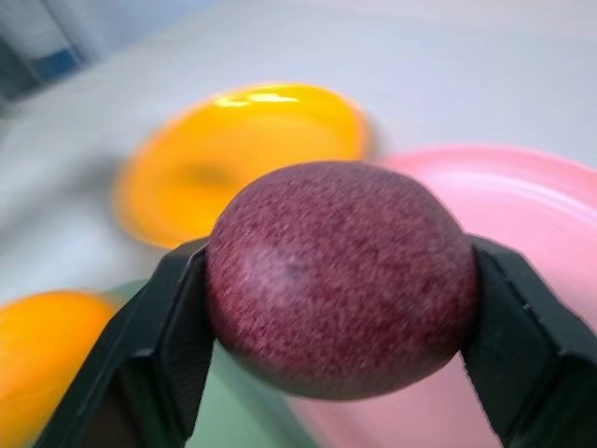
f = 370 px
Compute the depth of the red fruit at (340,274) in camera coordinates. about 6.8 cm
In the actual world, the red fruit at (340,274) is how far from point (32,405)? about 17.3 cm
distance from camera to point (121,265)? about 25.6 cm
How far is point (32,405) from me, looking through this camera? about 16.3 cm
